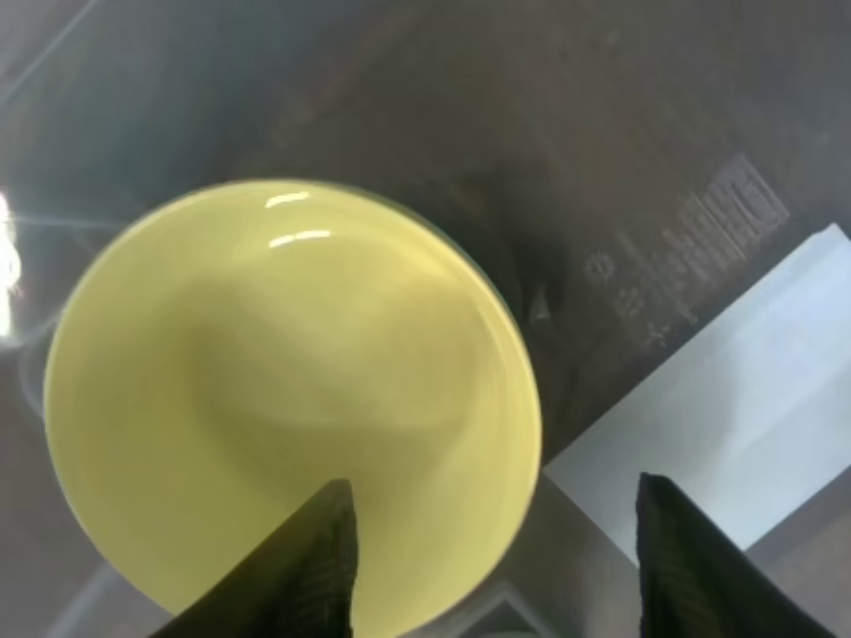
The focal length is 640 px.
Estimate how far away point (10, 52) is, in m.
0.202
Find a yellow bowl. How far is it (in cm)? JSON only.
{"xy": [287, 352], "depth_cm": 19.6}
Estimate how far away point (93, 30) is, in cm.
20.1
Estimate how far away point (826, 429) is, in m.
0.212
